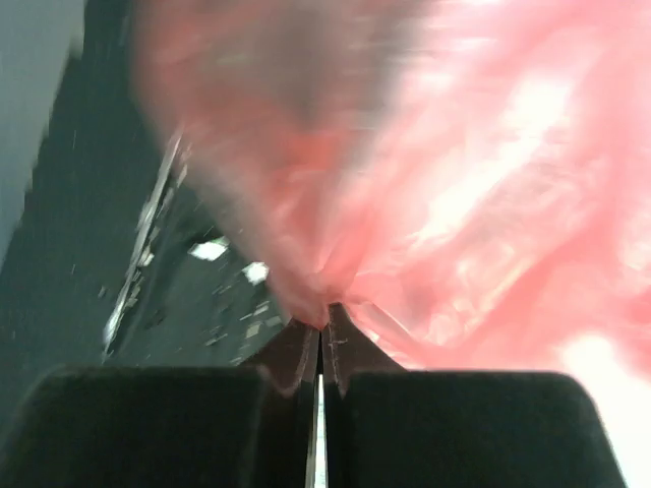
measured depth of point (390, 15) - 7.2 inches
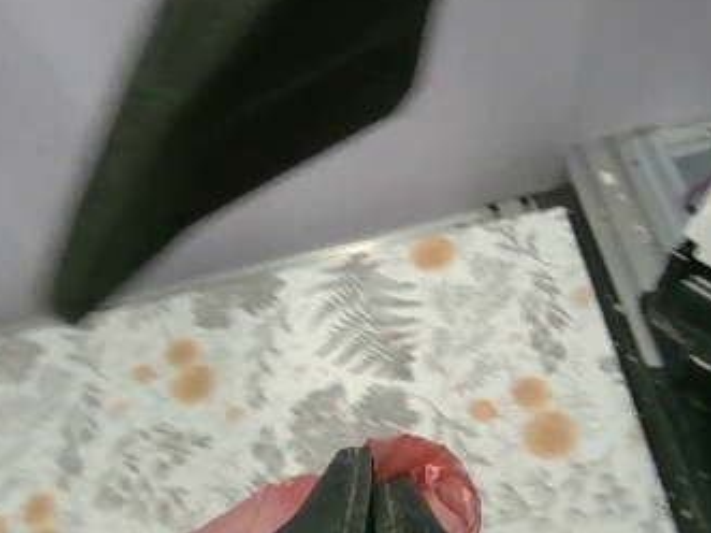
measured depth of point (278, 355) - 28.4 inches
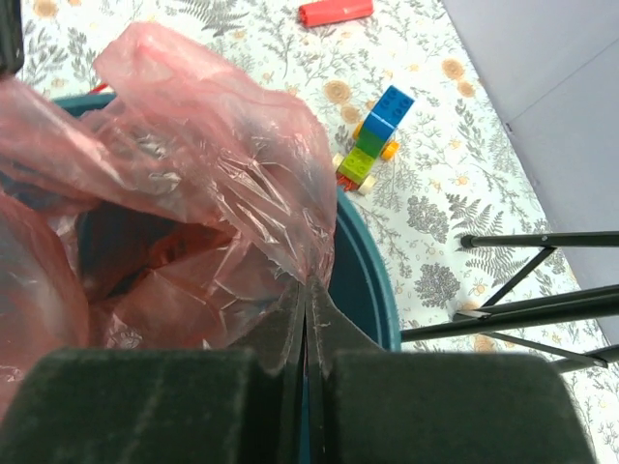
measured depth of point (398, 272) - 19.0 inches
